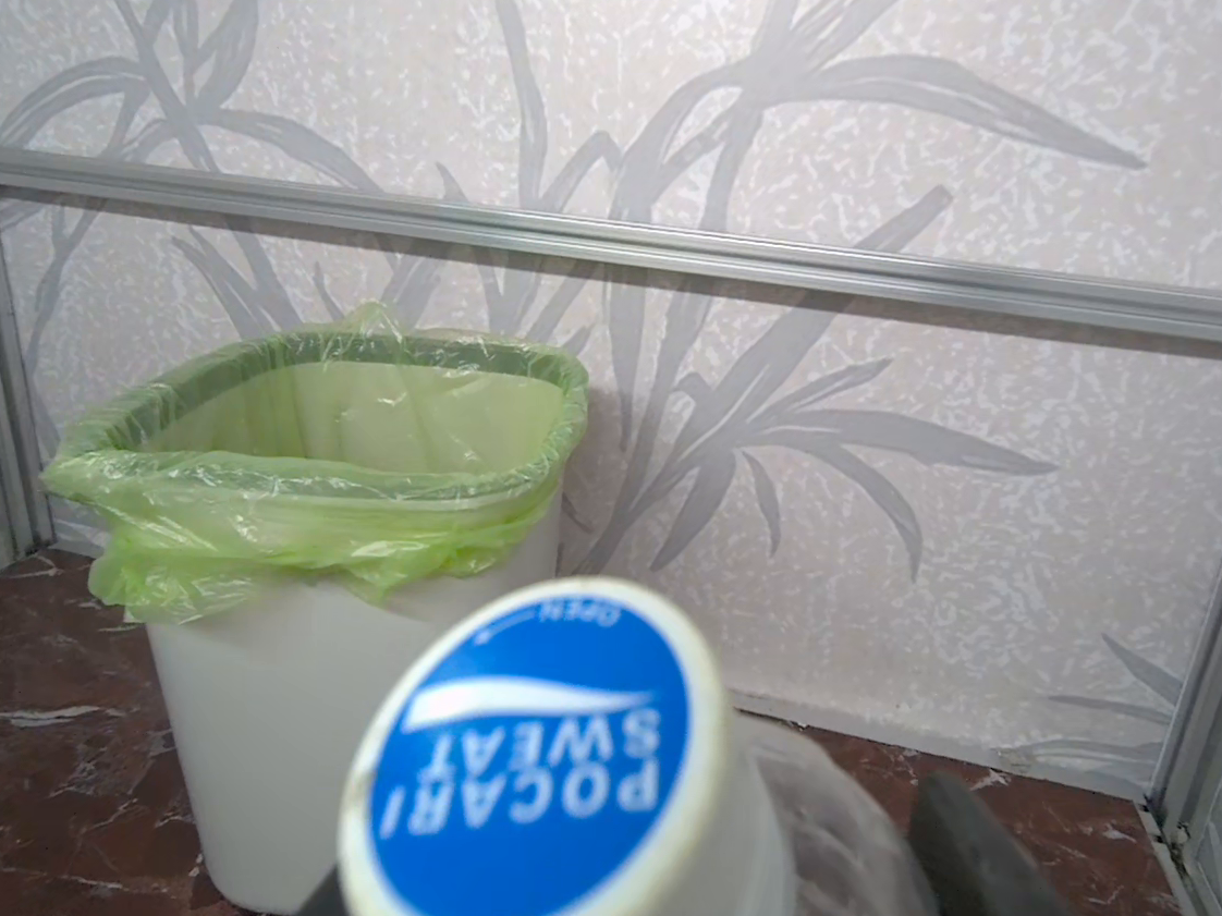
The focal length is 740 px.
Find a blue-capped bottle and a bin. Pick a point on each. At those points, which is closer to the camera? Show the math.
Blue-capped bottle: pixel (668, 810), depth ≈ 5.4 cm
Bin: pixel (326, 484), depth ≈ 33.4 cm
Compare the depths: 5.4 < 33.4
Closer to the camera: blue-capped bottle
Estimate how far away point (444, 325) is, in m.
0.689
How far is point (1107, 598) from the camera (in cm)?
61.8
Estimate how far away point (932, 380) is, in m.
0.605
